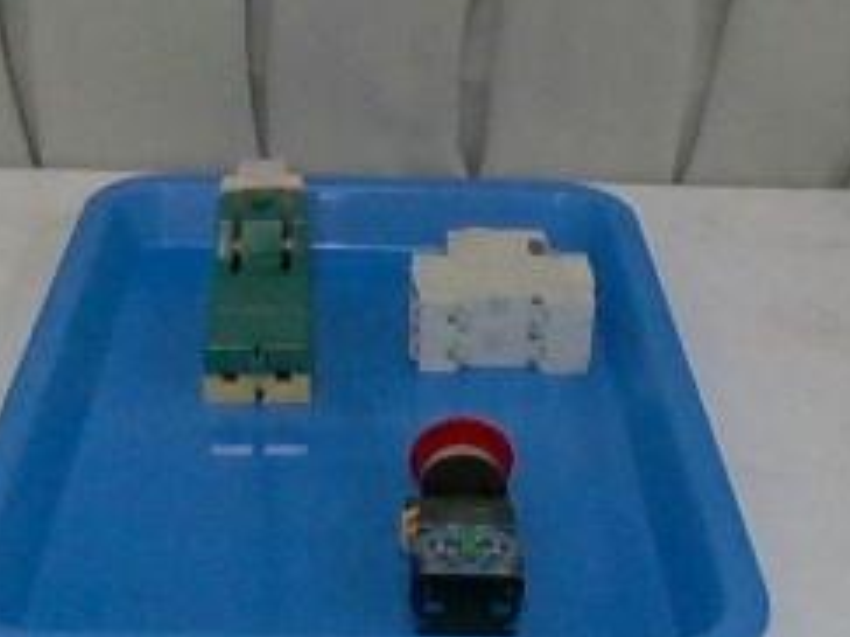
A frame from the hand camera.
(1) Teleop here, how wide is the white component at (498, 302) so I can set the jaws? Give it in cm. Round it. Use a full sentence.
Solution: A gripper closing on the white component at (498, 302) needs an opening of about 8 cm.
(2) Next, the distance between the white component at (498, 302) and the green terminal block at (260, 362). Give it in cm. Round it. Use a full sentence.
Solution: The real-world distance between the white component at (498, 302) and the green terminal block at (260, 362) is approximately 10 cm.
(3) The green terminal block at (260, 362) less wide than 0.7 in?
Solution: no
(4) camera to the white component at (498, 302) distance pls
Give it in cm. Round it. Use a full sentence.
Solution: The white component at (498, 302) has a depth from the camera of 58 cm.
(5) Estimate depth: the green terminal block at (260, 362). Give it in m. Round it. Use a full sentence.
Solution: The green terminal block at (260, 362) appears at a camera distance of 0.56 m.
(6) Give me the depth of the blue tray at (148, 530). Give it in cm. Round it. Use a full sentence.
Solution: The blue tray at (148, 530) is at a depth of 50 cm.
